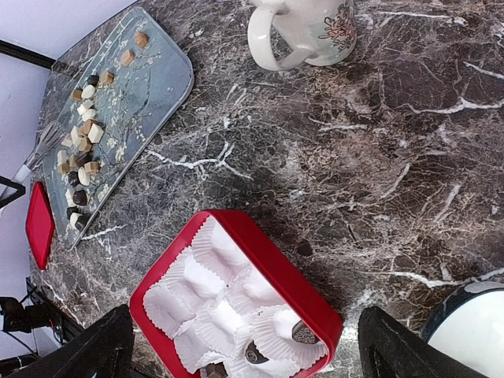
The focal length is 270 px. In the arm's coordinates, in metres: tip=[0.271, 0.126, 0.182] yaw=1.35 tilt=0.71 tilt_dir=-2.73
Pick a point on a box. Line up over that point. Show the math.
Box: at (267, 260)
Going straight down, the gripper lands at: (328, 260)
Gap right in the picture ≈ -0.047 m
Gap up in the picture ≈ 0.005 m
Picture right, in the arm's axes = (cos(yaw), sin(yaw)) = (cos(1.35), sin(1.35)) = (0.219, 0.976)
Picture up, in the arm's axes = (-sin(yaw), cos(yaw)) = (-0.976, 0.219)
Move = gap right * picture right + gap up * picture up = -0.047 * (0.219, 0.976) + 0.005 * (-0.976, 0.219) = (-0.015, -0.045) m
New position = tip + move = (0.271, 0.126) + (-0.015, -0.045) = (0.256, 0.081) m
Length of the move = sqrt((-0.015)^2 + (-0.045)^2) = 0.047 m
Already lined up (within 0.02 m)? 0.047 >= 0.02, so no
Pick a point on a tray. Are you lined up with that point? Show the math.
Tray: at (157, 71)
Going straight down, the gripper lands at: (328, 260)
Gap right in the picture ≈ -0.235 m
Gap up in the picture ≈ 0.266 m
Picture right, in the arm's axes = (cos(yaw), sin(yaw)) = (cos(1.35), sin(1.35)) = (0.219, 0.976)
Picture up, in the arm's axes = (-sin(yaw), cos(yaw)) = (-0.976, 0.219)
Move = gap right * picture right + gap up * picture up = -0.235 * (0.219, 0.976) + 0.266 * (-0.976, 0.219) = (-0.311, -0.171) m
New position = tip + move = (0.271, 0.126) + (-0.311, -0.171) = (-0.040, -0.045) m
Length of the move = sqrt((-0.311)^2 + (-0.171)^2) = 0.355 m
Lined up (within 0.02 m)? 0.355 >= 0.02, so no
